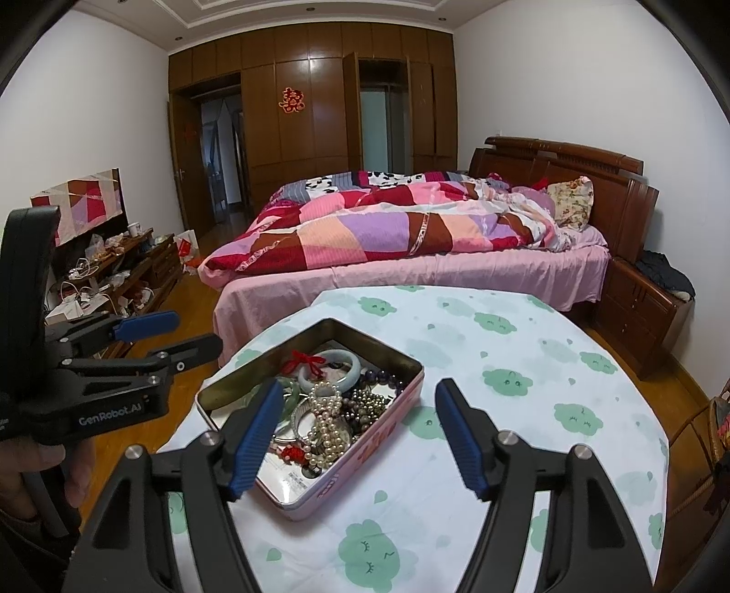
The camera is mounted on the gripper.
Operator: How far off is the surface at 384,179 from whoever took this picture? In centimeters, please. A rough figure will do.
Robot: 203cm.
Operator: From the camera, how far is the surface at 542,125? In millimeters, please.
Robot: 1547mm.
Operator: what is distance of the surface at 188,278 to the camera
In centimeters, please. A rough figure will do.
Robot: 210cm.
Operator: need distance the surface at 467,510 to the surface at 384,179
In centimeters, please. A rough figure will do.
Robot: 221cm.
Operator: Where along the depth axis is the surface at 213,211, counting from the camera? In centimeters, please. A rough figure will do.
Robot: 355cm.
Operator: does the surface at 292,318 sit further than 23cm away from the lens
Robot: Yes.
